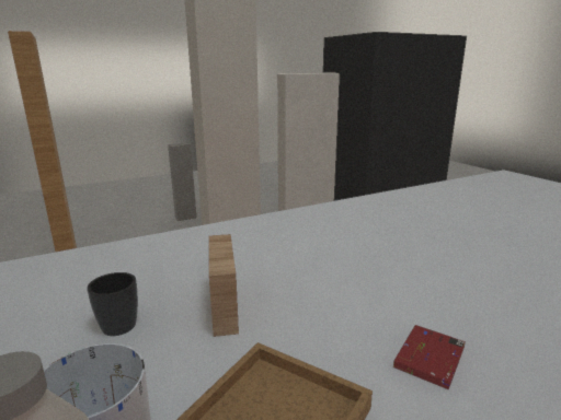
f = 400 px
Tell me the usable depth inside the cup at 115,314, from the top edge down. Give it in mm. Approx. 52 millimeters.
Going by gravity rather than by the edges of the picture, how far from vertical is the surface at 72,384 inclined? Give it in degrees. Approx. 2°.
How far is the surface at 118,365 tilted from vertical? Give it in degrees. Approx. 1°.
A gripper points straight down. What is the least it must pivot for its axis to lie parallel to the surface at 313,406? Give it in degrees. Approx. 90°.
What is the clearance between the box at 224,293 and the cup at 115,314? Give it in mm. Approx. 82 millimeters.
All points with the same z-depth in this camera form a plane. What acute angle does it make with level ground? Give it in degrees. Approx. 70°.
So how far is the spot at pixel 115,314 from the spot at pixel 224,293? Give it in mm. Approx. 120 millimeters.
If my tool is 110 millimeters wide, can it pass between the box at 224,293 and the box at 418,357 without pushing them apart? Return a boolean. True
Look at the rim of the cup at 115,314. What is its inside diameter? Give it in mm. Approx. 44 millimeters.
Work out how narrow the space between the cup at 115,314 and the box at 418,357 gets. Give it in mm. Approx. 283 millimeters.
